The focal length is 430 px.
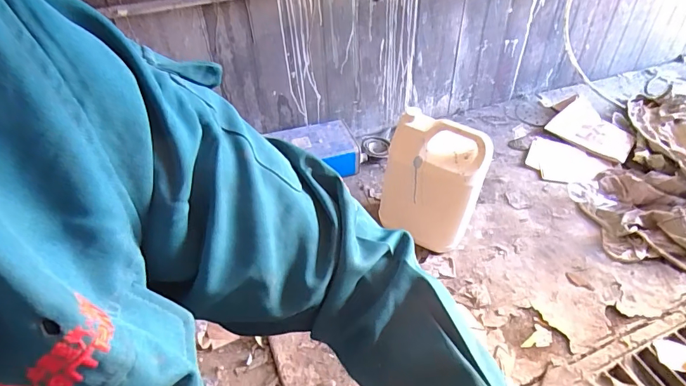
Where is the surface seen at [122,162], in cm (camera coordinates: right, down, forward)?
(-10.4, -1.4, 21.2)

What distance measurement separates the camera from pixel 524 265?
108.6cm

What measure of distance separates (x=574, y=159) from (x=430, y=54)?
1.920 feet

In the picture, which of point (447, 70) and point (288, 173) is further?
point (447, 70)

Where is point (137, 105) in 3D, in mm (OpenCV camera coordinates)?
(-97, -41, 211)

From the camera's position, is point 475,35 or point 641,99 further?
point 641,99

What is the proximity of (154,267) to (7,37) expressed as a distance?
13.1 centimetres

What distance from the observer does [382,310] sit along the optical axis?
308 millimetres

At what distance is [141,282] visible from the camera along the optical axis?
0.768 ft

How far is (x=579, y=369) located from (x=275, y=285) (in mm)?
823

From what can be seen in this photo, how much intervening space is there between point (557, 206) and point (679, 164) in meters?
0.402

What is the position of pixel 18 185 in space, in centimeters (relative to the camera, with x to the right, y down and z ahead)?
(-13.4, -0.3, 18.9)

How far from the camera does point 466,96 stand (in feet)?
5.058

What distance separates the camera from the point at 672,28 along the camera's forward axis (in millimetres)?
1748

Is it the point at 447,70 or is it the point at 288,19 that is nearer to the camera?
the point at 288,19

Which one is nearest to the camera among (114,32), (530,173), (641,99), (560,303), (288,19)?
(114,32)

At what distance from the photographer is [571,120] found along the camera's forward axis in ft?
4.822

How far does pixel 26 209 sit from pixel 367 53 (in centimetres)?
121.7

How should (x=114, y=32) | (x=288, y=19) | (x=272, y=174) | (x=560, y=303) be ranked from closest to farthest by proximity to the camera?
(x=114, y=32)
(x=272, y=174)
(x=560, y=303)
(x=288, y=19)

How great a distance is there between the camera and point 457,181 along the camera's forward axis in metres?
0.938

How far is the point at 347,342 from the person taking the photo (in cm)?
32.9

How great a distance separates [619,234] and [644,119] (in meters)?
0.643

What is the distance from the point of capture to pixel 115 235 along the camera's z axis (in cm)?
21.1
